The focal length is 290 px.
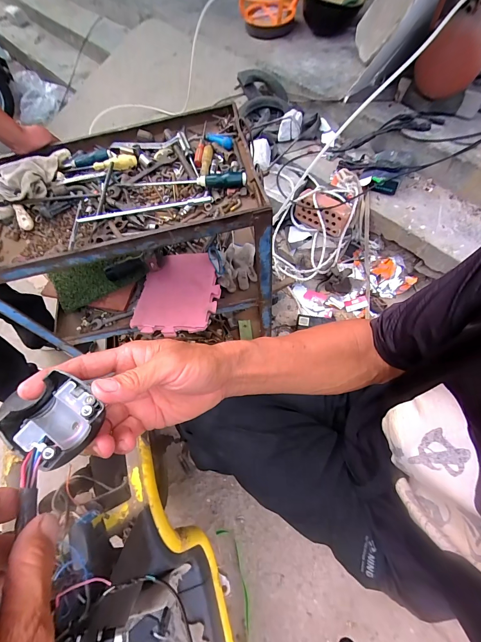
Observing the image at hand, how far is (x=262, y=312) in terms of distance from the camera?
2.855ft

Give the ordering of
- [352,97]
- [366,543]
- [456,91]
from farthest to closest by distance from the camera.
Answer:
[352,97], [456,91], [366,543]

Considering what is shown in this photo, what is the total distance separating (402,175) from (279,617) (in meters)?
1.55

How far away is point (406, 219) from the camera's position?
3.824ft

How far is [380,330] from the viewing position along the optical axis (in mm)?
364

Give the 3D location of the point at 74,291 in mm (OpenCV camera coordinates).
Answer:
(-502, -86, 851)

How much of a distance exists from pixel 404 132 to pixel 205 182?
41.21 inches

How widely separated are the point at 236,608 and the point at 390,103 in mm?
1970

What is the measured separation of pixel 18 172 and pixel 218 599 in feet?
3.49

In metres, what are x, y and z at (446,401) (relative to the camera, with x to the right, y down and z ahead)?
(0.181, 0.071, 0.259)

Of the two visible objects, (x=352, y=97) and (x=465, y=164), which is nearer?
(x=465, y=164)

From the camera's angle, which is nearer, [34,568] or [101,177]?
[34,568]

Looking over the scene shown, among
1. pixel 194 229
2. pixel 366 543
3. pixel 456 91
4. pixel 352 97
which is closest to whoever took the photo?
pixel 366 543

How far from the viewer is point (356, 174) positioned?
48.98 inches

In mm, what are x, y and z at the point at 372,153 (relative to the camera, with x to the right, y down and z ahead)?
(559, -709, 1275)

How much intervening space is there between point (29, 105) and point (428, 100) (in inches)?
80.50

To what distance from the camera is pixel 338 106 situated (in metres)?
1.35

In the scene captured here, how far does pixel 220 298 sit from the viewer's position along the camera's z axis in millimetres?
833

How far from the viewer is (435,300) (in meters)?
0.30

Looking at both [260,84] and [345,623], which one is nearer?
[345,623]

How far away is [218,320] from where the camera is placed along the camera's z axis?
1115 mm

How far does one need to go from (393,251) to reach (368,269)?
0.12 m

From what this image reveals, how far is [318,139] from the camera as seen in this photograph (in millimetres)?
1381
